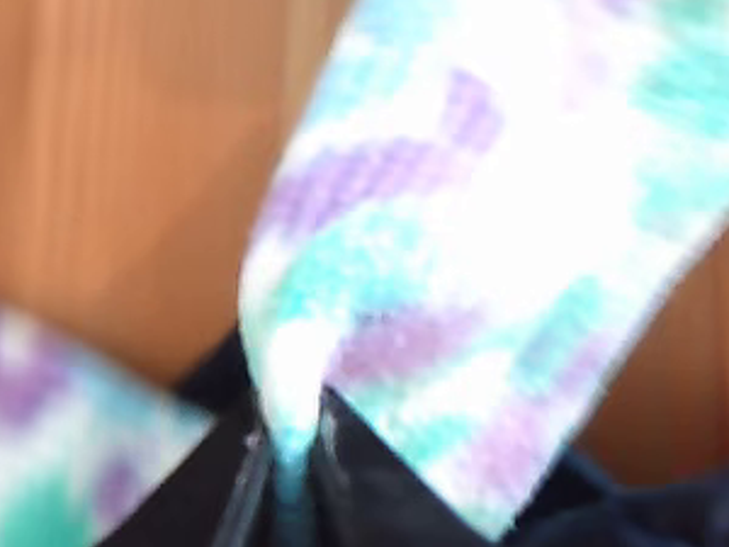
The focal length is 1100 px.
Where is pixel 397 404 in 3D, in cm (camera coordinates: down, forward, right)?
(1.7, 14.6, 0.4)

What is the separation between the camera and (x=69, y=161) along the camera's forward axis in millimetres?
192

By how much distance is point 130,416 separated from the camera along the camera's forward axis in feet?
0.625

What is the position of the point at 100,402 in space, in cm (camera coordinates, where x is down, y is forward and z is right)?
(2.3, 19.1, -4.6)

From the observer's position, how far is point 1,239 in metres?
0.193

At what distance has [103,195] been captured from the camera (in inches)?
7.58

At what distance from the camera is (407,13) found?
15.2 centimetres

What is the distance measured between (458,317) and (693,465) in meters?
0.064

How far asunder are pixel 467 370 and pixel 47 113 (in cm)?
9.1

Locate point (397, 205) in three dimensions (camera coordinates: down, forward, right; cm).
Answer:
(-0.9, 14.5, 0.4)

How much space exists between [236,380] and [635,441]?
6.7cm

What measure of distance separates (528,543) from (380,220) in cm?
6.2

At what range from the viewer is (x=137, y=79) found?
192 millimetres

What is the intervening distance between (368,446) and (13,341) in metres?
0.098

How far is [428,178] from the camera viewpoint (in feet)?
0.486

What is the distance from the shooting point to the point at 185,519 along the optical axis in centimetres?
9.8

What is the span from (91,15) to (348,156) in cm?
7.3

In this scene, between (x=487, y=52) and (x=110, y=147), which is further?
(x=110, y=147)

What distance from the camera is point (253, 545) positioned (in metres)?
0.107

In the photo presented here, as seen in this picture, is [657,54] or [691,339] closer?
[657,54]
